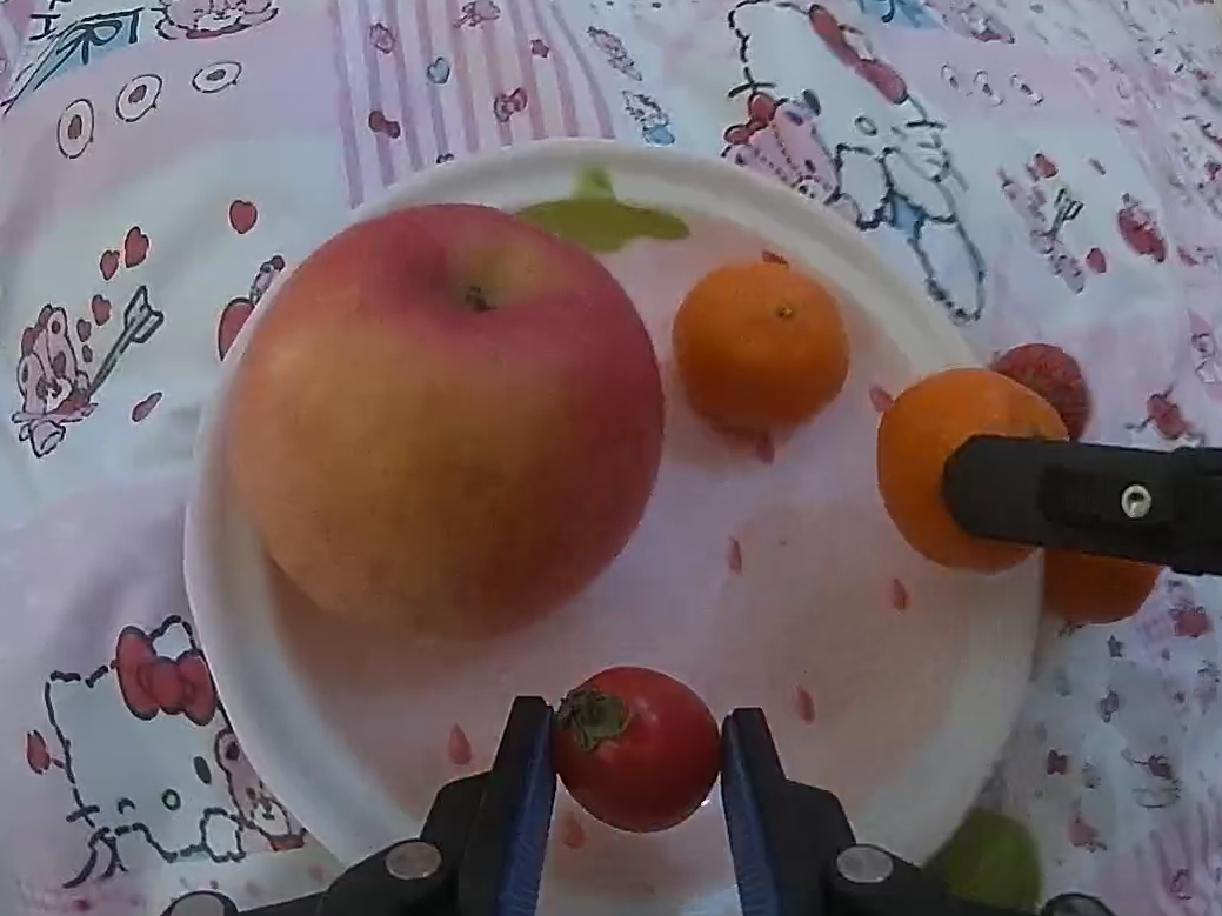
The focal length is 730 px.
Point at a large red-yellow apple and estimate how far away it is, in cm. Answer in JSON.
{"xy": [443, 433], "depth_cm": 9.6}
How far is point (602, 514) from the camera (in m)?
0.119
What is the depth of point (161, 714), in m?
0.123
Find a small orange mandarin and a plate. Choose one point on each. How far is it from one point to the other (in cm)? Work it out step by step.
Small orange mandarin: pixel (758, 338), depth ≈ 15.9 cm
Plate: pixel (763, 581), depth ≈ 17.8 cm
Gap in the image plane ≈ 5.6 cm
Depth gap = 17.8 − 15.9 = 1.9 cm
Straight-line distance = √(gap in the image plane² + depth gap²) = √(5.6² + 1.9²) = 5.9 cm
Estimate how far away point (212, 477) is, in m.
0.127
